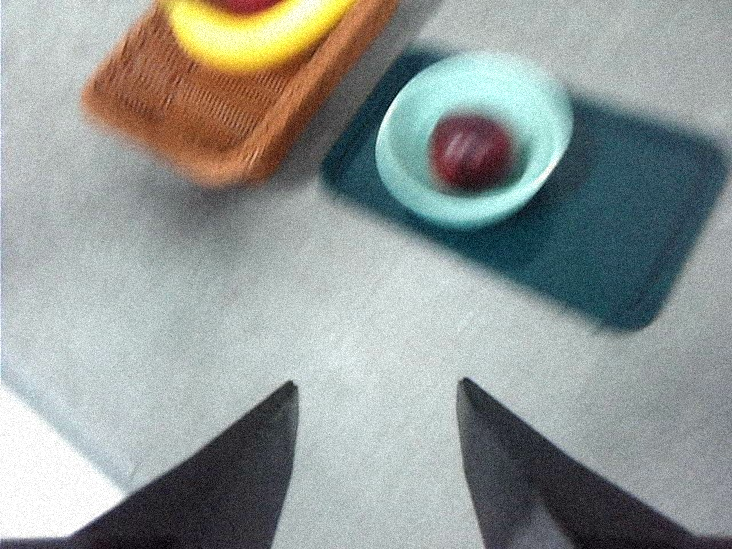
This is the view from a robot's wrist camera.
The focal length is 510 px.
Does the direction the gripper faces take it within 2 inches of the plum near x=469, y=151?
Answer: No
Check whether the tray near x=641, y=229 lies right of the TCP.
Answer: Yes
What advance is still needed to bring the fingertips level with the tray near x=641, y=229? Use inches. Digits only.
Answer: 9.0
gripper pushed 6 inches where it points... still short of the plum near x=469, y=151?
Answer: Yes
